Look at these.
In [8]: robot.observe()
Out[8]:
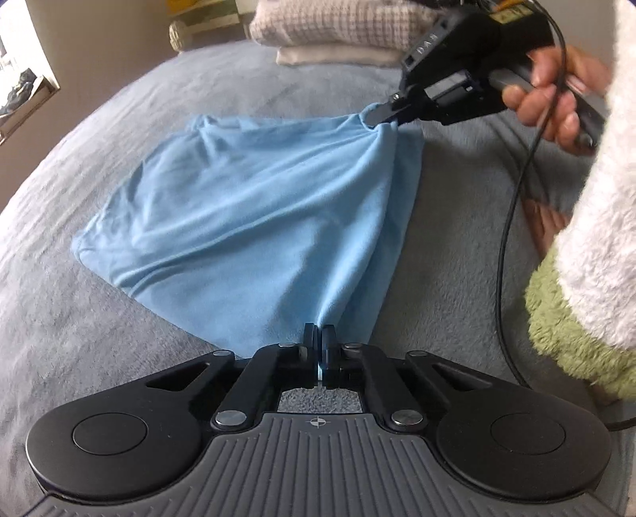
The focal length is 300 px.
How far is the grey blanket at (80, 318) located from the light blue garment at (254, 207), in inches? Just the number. 7.7
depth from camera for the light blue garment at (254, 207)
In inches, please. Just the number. 8.6
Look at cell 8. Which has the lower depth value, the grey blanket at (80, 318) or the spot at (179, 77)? grey blanket at (80, 318)
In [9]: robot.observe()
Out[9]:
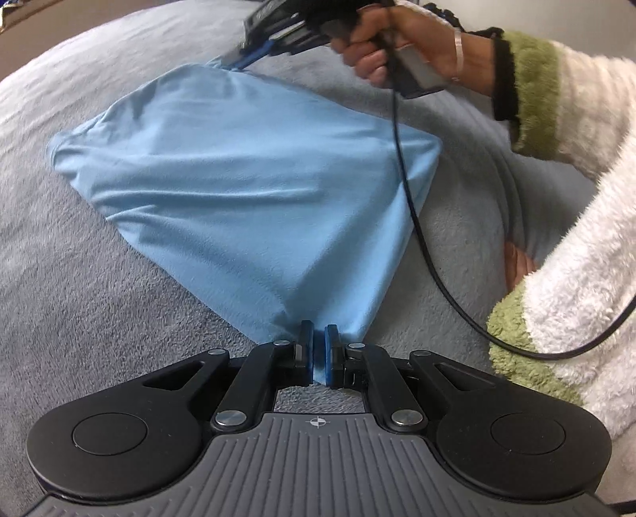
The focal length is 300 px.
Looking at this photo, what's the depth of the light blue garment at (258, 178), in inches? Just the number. 8.4
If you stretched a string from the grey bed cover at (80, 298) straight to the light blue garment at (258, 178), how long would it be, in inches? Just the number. 6.0
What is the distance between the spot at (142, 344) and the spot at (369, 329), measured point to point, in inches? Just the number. 5.6
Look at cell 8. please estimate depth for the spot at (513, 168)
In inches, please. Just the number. 9.9
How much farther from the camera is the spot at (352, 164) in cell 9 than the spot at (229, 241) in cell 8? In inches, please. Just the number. 1.5
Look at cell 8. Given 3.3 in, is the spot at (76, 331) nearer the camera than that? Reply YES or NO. NO
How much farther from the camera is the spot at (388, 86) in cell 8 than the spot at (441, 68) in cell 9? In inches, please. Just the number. 5.9
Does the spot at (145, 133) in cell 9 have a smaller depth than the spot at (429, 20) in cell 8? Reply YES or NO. YES
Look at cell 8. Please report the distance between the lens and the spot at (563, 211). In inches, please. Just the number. 8.9
